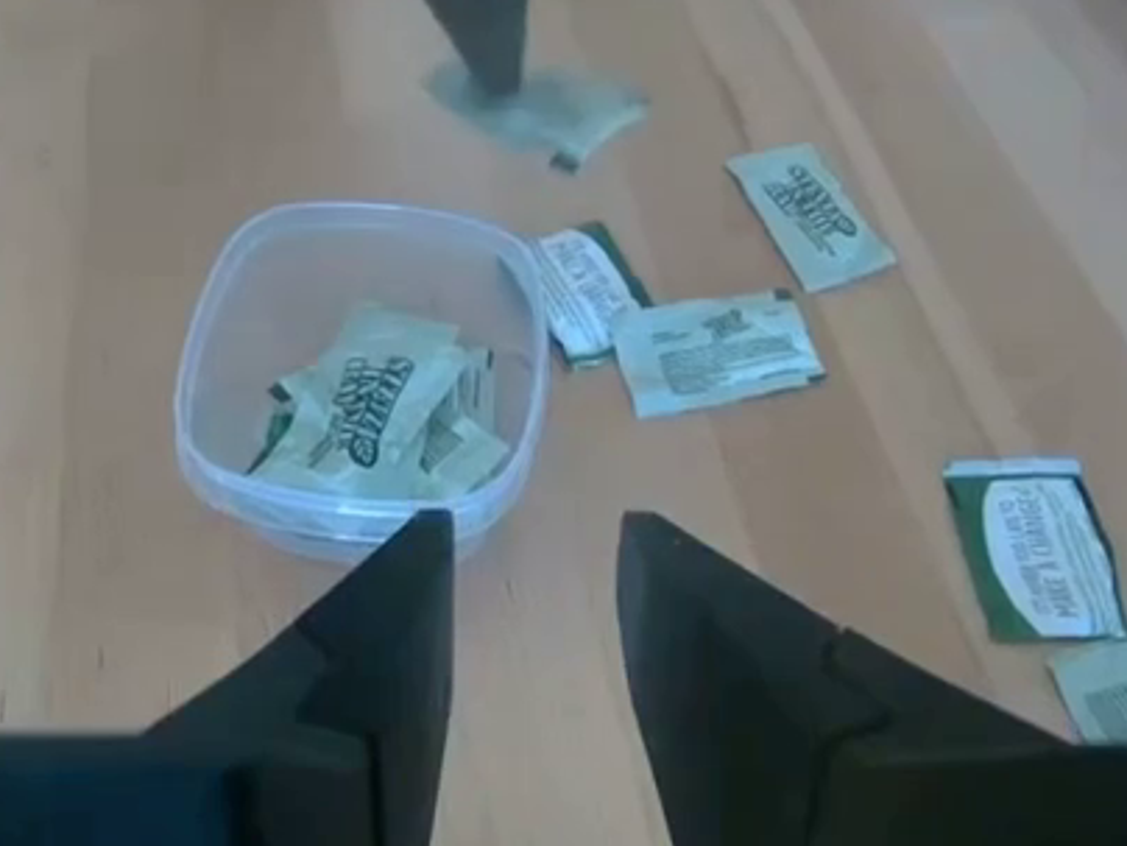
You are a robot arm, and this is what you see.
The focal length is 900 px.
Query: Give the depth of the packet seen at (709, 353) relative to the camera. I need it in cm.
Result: Around 27.4 centimetres
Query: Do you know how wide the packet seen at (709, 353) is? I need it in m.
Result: Around 0.033 metres
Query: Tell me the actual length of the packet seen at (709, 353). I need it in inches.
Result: Around 2.3 inches
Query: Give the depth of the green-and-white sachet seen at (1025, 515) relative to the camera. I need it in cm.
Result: Around 24.8 centimetres
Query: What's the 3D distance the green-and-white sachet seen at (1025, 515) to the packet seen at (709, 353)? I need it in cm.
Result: Around 9.7 centimetres
